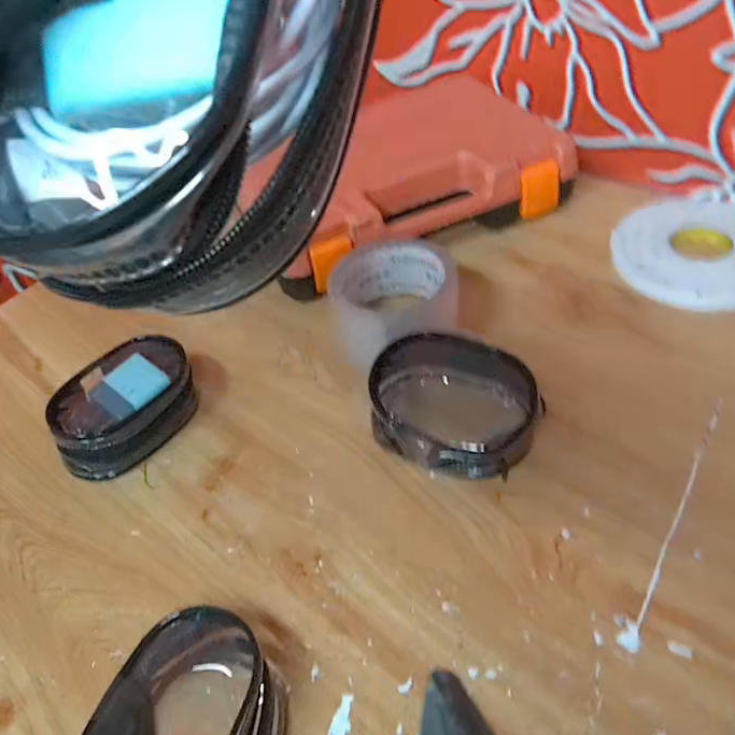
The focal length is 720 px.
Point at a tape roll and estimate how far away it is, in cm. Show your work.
Position in the image: (395, 280)
Endpoints: (335, 321), (455, 267)
Apparent span = √((455 - 335)² + (321 - 267)²) = 132 px
Physical span ≈ 9.5 cm
Distance = focal length · physical span / apparent span = 720 · 9.5 / 132 = 51.8 cm
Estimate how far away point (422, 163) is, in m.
0.62
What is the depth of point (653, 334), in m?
0.49
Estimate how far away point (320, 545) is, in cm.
41.2
